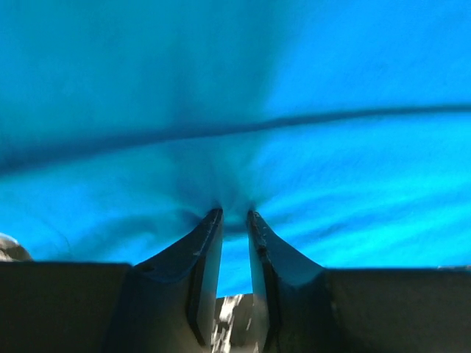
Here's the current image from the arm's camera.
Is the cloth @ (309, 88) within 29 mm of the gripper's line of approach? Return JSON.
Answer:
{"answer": false}
